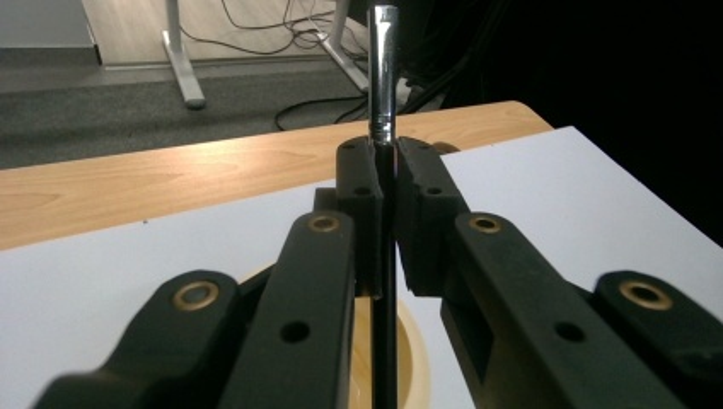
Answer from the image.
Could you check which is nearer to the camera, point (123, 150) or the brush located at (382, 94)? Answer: brush located at (382, 94)
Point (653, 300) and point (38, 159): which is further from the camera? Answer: point (38, 159)
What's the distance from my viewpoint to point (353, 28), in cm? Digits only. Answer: 220.4
